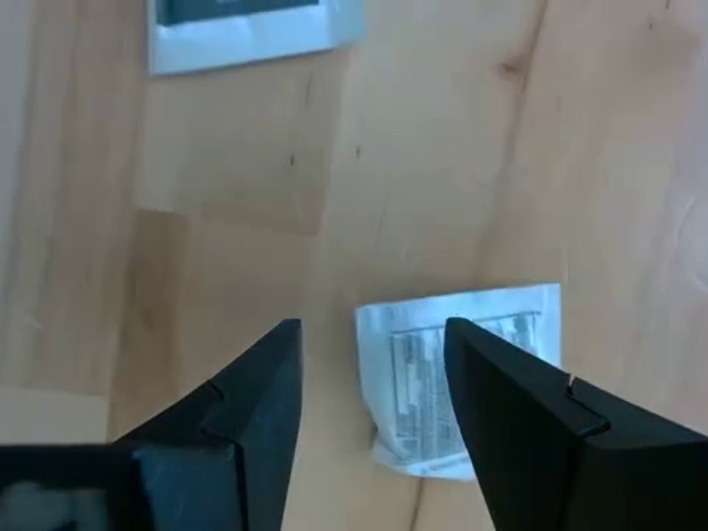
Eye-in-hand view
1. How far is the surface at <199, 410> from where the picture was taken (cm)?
approximately 6.5 cm
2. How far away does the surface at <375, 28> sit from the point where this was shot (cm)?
approximately 11.2 cm
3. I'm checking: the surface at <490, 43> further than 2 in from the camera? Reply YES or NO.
YES
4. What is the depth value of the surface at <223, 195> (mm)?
approximately 112 mm
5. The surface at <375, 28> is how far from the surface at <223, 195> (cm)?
approximately 5.3 cm
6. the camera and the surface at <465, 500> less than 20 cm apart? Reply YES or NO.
YES
